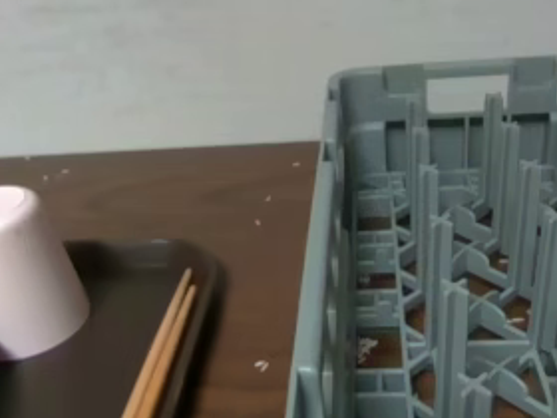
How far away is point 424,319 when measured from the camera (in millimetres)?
364

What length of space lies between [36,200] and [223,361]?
14.1 cm

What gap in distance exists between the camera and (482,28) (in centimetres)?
54.5

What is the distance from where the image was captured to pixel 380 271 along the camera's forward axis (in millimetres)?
405

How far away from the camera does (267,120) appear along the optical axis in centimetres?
60.9

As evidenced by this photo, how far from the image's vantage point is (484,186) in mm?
459

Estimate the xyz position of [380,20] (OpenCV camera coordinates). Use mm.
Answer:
(88, -161, 554)

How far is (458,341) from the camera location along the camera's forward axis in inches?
10.02

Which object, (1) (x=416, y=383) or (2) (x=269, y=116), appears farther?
(2) (x=269, y=116)

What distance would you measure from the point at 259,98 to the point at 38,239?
284mm

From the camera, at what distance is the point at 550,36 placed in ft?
1.77

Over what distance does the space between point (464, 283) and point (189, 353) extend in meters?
0.17

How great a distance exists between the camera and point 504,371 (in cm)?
30.1

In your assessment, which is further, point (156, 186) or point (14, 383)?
point (156, 186)

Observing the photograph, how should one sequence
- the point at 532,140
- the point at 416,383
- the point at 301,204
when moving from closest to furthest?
the point at 416,383
the point at 532,140
the point at 301,204

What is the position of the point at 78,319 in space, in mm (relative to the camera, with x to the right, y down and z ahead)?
(-123, 69, 403)

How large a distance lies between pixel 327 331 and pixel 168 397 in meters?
0.14

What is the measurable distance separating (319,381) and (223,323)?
0.20 m

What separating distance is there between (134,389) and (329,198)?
0.15m

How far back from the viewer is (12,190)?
382 millimetres

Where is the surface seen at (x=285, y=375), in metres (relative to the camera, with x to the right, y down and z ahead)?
(0.004, 0.089, 0.344)

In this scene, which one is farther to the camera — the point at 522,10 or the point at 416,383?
the point at 522,10

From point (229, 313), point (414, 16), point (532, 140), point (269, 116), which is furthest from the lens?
point (269, 116)
